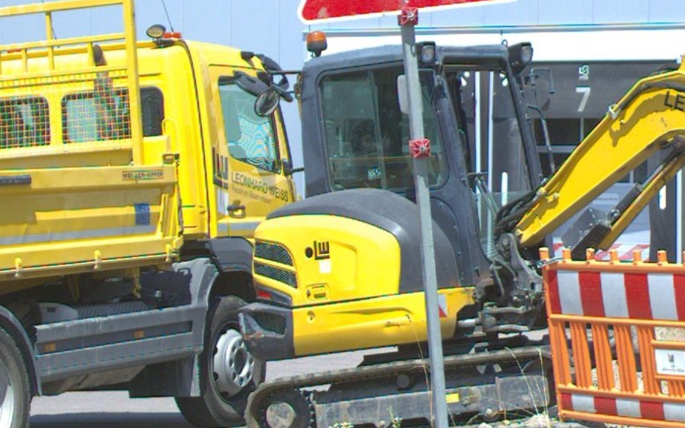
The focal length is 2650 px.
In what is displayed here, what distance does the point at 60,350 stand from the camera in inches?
653

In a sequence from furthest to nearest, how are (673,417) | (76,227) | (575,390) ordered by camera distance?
(76,227), (575,390), (673,417)

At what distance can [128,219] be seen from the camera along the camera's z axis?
57.0ft

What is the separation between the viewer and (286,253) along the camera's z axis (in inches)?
671

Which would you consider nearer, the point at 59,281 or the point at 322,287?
the point at 322,287

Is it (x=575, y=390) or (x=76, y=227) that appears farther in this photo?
(x=76, y=227)

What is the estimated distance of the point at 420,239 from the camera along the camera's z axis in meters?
16.1

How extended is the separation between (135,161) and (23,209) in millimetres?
2272

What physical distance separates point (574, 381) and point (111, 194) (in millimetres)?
3435

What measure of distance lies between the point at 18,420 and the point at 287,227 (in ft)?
6.75

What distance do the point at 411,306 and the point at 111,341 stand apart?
2.17 meters

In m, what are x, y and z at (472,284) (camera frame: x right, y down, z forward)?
(0.79, 0.42, 16.05)

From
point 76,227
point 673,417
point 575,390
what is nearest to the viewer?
point 673,417

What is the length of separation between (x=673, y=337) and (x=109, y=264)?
4346mm

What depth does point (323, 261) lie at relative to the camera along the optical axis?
16.4 metres

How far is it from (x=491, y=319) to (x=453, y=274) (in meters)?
0.66

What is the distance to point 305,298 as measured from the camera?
54.2ft

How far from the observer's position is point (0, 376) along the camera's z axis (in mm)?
16278

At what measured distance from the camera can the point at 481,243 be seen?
1637cm

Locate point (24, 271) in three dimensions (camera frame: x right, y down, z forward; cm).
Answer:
(-193, 35, 1615)

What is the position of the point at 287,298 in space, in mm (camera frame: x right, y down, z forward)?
(-341, 520, 16528)

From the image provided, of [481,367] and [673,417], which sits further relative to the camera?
[481,367]

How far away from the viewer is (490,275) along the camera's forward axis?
16.2m
